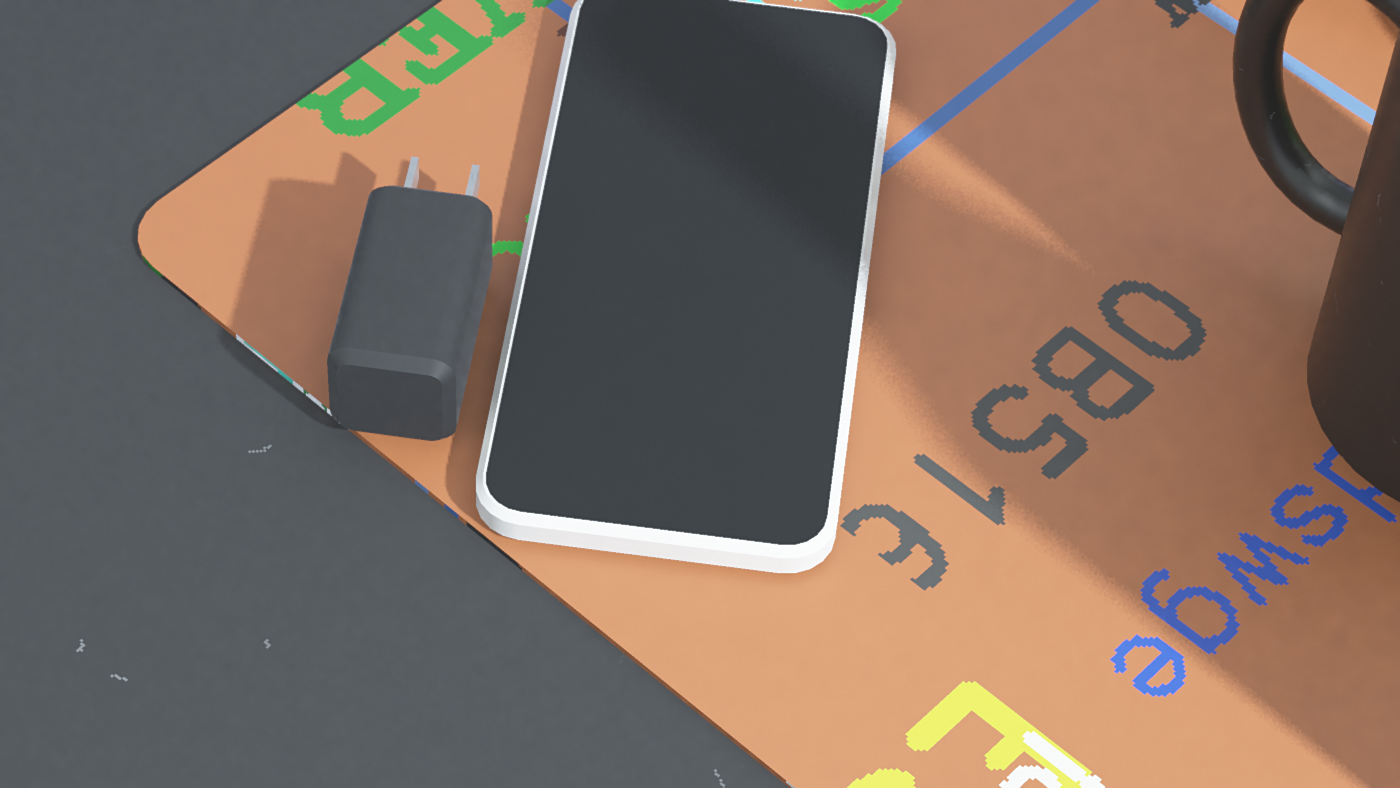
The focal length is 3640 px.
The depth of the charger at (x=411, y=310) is 714 millimeters.
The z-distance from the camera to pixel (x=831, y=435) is 722 millimeters.
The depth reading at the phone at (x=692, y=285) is 744 millimeters.
